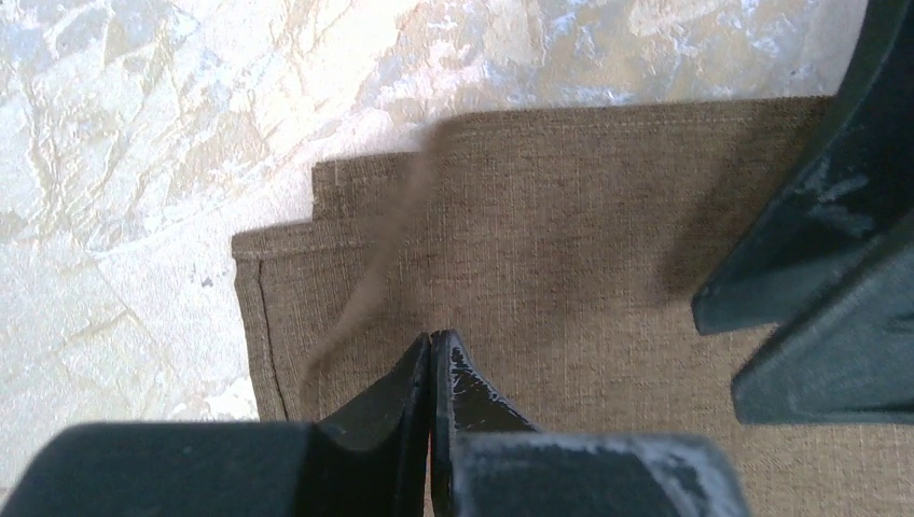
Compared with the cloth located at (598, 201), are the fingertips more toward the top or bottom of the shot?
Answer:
The fingertips are closer to the bottom edge than the cloth located at (598, 201).
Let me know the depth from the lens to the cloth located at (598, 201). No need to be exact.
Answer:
Looks like 17cm.
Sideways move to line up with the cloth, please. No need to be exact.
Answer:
Looks like 6cm to the right.
